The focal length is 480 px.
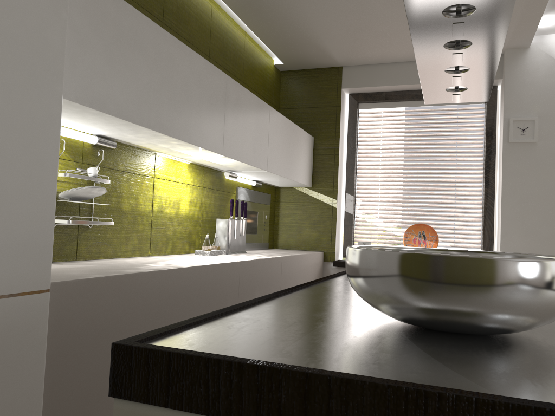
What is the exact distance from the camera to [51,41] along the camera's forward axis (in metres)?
1.27

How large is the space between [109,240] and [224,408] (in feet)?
6.26

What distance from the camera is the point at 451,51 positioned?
1.89m

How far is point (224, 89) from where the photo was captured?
2522 mm

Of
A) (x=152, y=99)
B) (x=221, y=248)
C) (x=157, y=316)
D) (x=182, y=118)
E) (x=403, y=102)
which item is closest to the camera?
(x=157, y=316)

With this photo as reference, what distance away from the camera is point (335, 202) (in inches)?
160

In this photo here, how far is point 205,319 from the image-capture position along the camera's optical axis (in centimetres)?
63

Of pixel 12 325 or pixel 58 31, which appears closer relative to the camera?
pixel 12 325

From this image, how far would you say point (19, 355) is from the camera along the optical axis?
120 centimetres

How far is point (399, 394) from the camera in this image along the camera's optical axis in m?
0.38

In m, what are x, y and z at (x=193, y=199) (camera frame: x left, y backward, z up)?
(0.51, -2.91, 0.05)

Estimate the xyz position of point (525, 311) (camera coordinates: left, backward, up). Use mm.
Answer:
(-279, -540, -117)

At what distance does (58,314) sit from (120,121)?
775 millimetres

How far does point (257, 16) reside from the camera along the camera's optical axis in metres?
3.20

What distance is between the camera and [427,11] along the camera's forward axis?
61.6 inches

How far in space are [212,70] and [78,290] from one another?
138 centimetres

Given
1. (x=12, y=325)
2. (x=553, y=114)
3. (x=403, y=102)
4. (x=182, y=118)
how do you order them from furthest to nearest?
(x=403, y=102), (x=553, y=114), (x=182, y=118), (x=12, y=325)

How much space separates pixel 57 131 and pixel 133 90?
56cm

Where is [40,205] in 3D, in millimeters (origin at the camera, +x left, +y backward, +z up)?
(618, -1252, 6)

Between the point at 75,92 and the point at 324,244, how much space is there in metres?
2.82

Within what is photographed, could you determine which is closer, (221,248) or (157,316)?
(157,316)

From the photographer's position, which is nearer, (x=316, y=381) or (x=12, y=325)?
(x=316, y=381)

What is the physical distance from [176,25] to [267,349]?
254 centimetres
